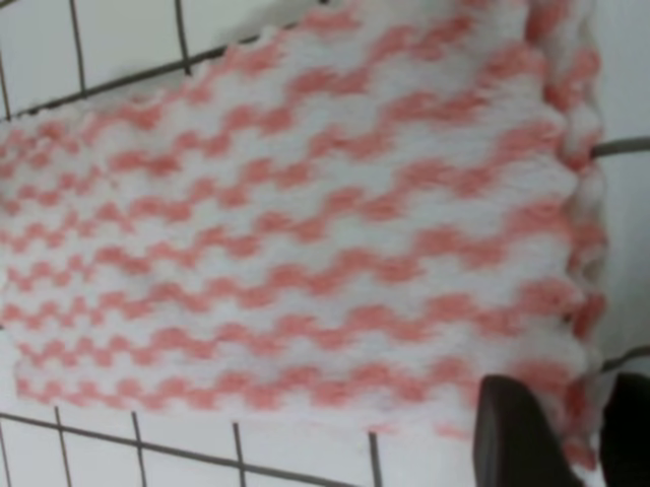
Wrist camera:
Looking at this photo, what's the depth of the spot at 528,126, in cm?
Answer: 12.6 centimeters
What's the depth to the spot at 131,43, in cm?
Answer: 18.9 centimeters
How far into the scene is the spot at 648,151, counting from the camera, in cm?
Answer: 11.8 centimeters
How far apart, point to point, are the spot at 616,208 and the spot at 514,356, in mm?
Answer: 36 millimeters
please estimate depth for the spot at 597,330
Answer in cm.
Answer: 12.4 centimeters
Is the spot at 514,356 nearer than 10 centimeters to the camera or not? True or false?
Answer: false
